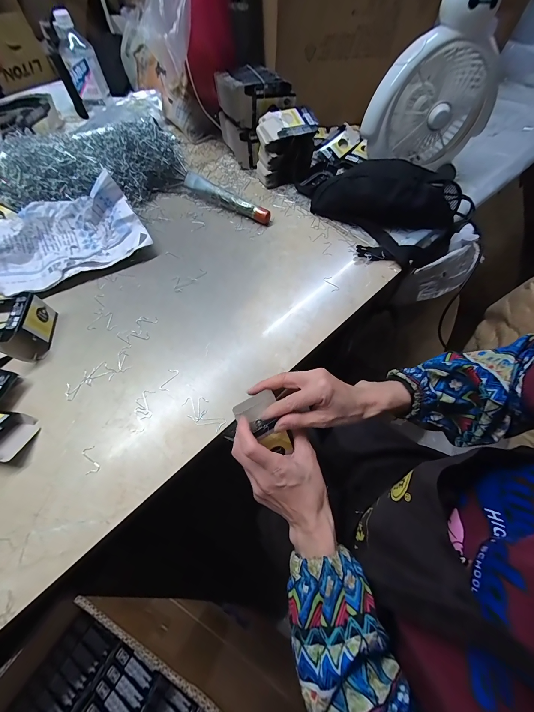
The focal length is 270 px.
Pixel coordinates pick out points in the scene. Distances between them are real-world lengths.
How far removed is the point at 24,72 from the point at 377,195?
2.31 meters

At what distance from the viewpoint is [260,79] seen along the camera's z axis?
21.10 inches

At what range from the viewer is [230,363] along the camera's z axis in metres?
0.41

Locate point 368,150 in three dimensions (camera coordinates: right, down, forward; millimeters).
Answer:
(226, -456, 590)

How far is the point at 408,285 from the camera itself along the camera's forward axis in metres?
0.56

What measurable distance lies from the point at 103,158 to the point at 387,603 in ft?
2.66

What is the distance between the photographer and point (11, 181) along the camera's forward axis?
512mm

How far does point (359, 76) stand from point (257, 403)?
2.746ft

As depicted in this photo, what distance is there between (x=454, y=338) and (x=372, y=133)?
835 mm

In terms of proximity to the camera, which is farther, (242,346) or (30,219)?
(30,219)

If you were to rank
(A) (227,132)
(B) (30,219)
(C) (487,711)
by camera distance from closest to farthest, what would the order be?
1. (C) (487,711)
2. (B) (30,219)
3. (A) (227,132)

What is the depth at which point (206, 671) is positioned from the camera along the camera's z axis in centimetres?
32.1

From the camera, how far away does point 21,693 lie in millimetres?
356

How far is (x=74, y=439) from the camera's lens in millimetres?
359

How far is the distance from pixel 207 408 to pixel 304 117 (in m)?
0.64

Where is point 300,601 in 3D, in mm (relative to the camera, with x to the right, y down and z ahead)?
(34, 248, 269)

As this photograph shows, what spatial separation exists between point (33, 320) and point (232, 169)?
1.772ft

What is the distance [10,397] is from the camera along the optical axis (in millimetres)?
380

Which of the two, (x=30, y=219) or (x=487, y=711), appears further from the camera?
(x=30, y=219)

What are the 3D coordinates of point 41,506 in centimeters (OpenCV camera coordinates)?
(-27.5, 18.3, 32.5)

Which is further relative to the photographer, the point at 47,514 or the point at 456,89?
the point at 456,89

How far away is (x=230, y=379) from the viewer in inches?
15.80

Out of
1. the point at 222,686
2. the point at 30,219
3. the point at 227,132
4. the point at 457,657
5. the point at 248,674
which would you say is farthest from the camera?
the point at 227,132
